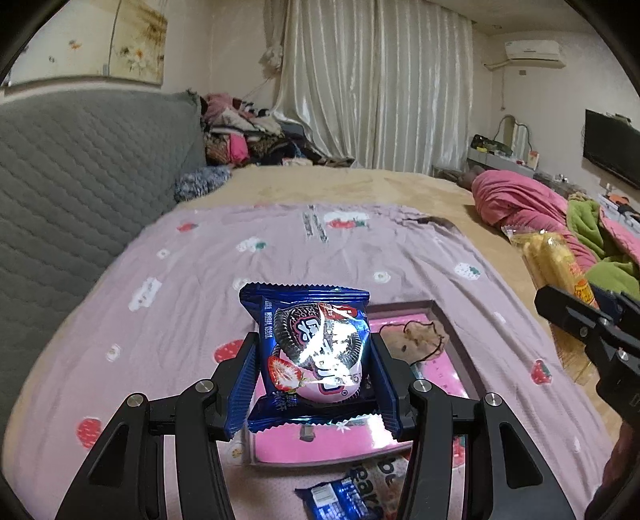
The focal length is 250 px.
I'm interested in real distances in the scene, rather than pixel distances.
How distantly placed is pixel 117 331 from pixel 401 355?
18.49 inches

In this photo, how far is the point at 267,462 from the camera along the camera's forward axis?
213mm

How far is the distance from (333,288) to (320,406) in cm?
6.0

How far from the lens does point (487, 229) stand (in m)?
0.76

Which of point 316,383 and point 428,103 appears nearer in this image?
point 316,383

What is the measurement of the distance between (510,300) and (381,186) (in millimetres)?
839

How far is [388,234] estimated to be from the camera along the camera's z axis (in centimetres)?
63.6

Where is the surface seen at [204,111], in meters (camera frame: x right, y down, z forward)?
(-0.786, -1.143, 1.330)

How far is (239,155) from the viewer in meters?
1.43

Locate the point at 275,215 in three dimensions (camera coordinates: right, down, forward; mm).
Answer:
(-121, -176, 721)

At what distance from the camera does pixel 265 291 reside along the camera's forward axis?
0.383 feet

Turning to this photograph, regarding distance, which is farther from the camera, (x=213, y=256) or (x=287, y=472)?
(x=213, y=256)

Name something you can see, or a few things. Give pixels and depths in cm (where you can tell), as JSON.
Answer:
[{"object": "shallow pink box", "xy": [452, 343]}, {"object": "lilac sheet", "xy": [199, 280], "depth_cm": 46.0}, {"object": "grey quilted headboard", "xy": [80, 168]}, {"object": "blue cookie packet", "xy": [312, 352], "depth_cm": 9.9}, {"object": "tan bed", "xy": [360, 184], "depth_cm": 110.0}, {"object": "yellow packet", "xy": [551, 260]}]

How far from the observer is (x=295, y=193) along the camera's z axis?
0.96m

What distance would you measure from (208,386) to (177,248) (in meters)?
0.58

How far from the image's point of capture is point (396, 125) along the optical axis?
218.3 cm

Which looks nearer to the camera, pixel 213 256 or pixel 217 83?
pixel 213 256

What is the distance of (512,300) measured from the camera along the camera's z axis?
423 millimetres
